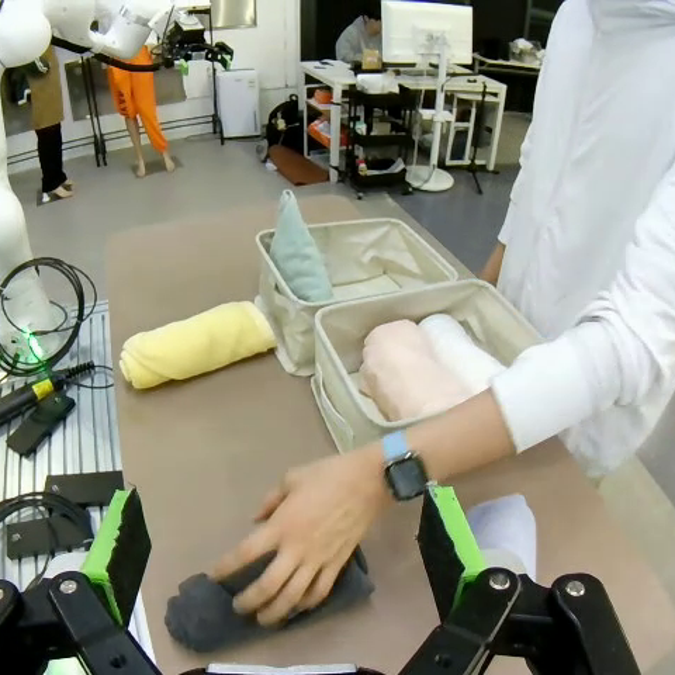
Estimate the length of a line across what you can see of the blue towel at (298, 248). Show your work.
Actual span ≈ 7.0 cm
Endpoints: (274, 260), (313, 242)
Span in the image = sqrt((313 - 274)^2 + (260 - 242)^2) = 43 px
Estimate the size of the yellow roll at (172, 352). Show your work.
Actual span ≈ 22.9 cm
Endpoints: (121, 370), (266, 320)
Span in the image = sqrt((266 - 121)^2 + (370 - 320)^2) = 153 px
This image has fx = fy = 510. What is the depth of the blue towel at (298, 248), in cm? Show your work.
Depth = focal length * actual span / span in the image = 510 * 7.0 / 43 = 83.0 cm
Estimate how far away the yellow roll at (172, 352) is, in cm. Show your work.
Depth = focal length * actual span / span in the image = 510 * 22.9 / 153 = 76.3 cm
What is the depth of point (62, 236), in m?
2.927
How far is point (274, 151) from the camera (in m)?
3.626
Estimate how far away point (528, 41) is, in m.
3.669
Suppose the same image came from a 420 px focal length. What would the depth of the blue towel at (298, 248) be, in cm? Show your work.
Depth = focal length * actual span / span in the image = 420 * 7.0 / 43 = 68.4 cm
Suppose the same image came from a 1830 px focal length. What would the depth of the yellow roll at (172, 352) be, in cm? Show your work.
Depth = focal length * actual span / span in the image = 1830 * 22.9 / 153 = 273.9 cm
